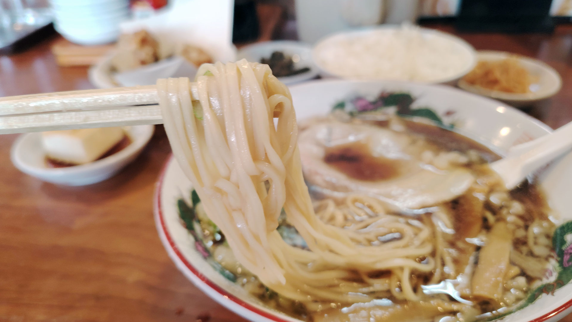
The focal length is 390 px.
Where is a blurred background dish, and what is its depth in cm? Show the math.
Position in the image: (395, 55)
Edges: (312, 52), (475, 58)
Span in the image = √((475 - 312)² + (58 - 52)²) = 163 px
Actual span ≈ 14.7 cm
Distance from the camera = focal length × actual span / span in the image = 390 × 14.7 / 163 = 35.2 cm
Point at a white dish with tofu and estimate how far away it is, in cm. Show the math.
Position in the image: (79, 153)
Edges: (12, 162), (150, 138)
Span in the image = √((150 - 12)² + (162 - 138)²) = 140 px
Actual span ≈ 9.1 cm
Distance from the camera = focal length × actual span / span in the image = 390 × 9.1 / 140 = 25.4 cm
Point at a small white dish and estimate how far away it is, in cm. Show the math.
Position in the image: (150, 70)
Edges: (88, 77), (235, 57)
Span in the image = √((235 - 88)² + (77 - 57)²) = 148 px
Actual span ≈ 12.8 cm
Distance from the camera = focal length × actual span / span in the image = 390 × 12.8 / 148 = 33.7 cm
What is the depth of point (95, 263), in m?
0.209
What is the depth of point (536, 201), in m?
0.216
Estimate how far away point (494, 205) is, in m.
0.221
